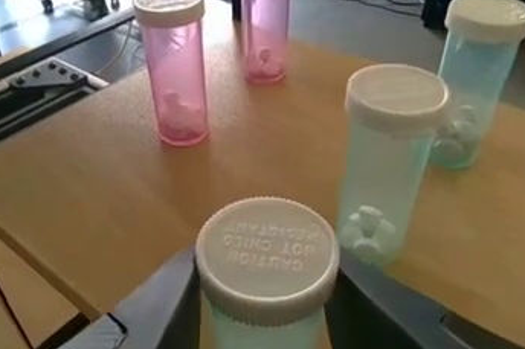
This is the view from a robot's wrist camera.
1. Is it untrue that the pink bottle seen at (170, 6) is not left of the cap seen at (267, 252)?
yes
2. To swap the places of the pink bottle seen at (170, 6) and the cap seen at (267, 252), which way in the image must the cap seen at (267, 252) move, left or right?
left
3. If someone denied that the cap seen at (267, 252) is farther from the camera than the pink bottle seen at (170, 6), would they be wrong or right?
right
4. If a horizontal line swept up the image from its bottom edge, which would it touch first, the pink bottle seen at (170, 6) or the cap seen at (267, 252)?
the cap
